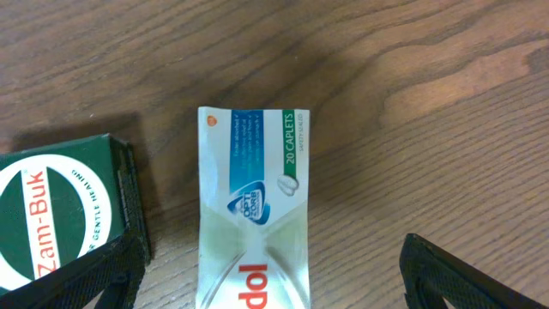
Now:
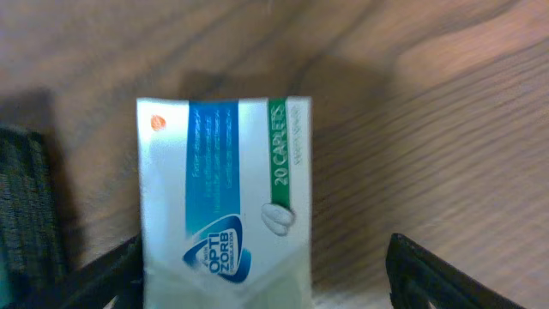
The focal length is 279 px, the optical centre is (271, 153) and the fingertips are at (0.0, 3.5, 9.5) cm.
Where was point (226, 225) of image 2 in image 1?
[255, 187]
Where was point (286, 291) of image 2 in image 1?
[291, 231]
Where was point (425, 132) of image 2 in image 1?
[406, 152]
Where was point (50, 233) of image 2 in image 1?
[140, 215]
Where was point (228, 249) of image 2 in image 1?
[256, 202]
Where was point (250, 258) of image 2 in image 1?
[269, 209]
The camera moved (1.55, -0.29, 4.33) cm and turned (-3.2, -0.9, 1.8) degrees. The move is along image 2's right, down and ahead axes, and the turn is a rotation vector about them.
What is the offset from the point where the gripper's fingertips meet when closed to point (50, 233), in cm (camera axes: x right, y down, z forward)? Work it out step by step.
Match in image 1: (140, 215)
Lens distortion: small
With the camera's turn undone = (140, 215) rotated by (3.2, 0.9, -1.8) degrees = (148, 202)
Shift in x = 148 - 50 = 98 px
Pixels from centre = 148 - 271 = -123 px
Depth = (focal length · move right - pixels from centre · move ahead) / shift = (279 · 1.55 - (-123) · 4.33) / 98 = (432.45 - (-532.59)) / 98 = 965.04 / 98 = 9.8 cm
Right of the camera = (x - centre x) · depth / focal length = (50 - 271) · 9.8 / 279 = -7.8 cm
Down from the camera = (y - centre y) · depth / focal length = (233 - 153) · 9.8 / 279 = 2.8 cm
Offset = (right, down, depth) - fingertips = (-7.8, 2.8, 9.8) - (0.0, 3.5, 9.5) = (-7.8, -0.7, 0.3) cm
Between the fingers? no
